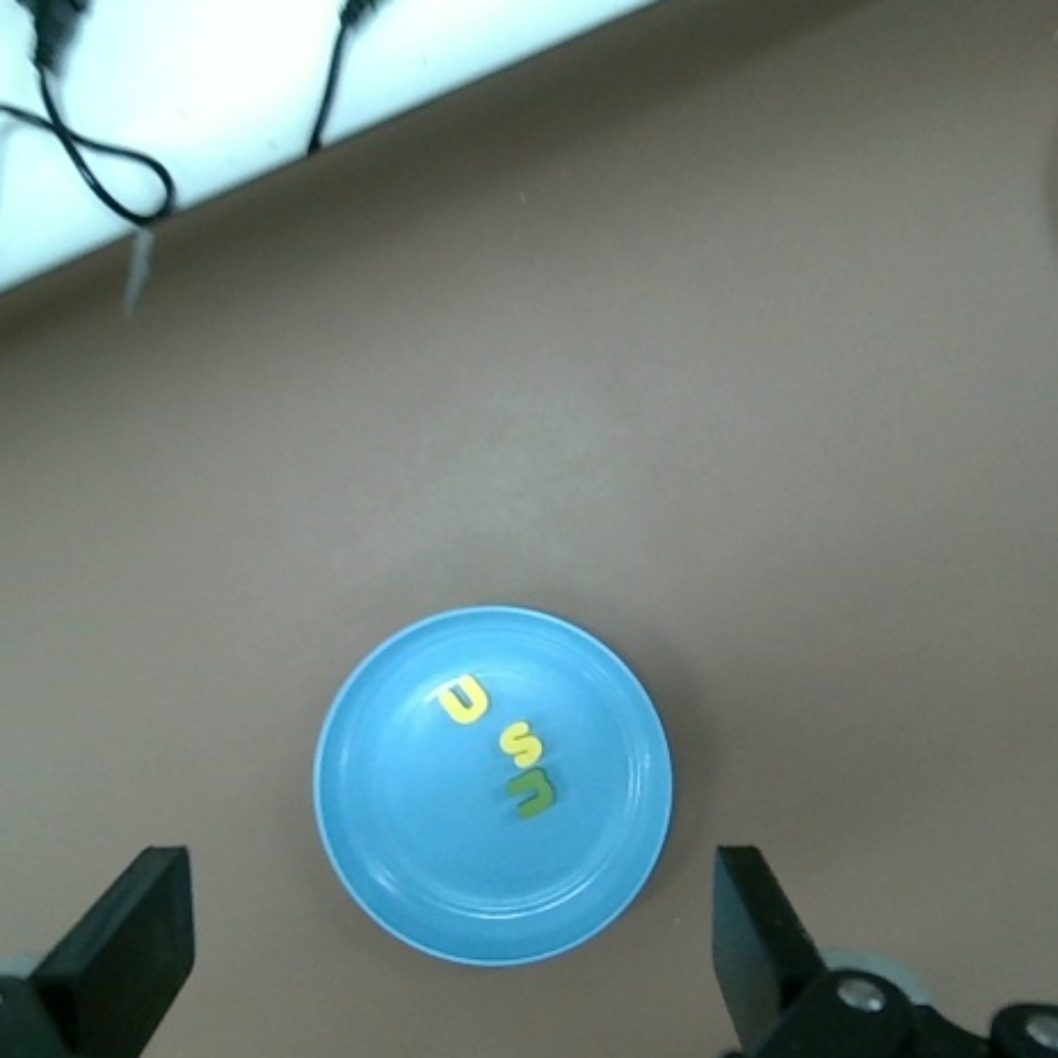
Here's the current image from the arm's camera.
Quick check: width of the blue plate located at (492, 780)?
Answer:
19.7 cm
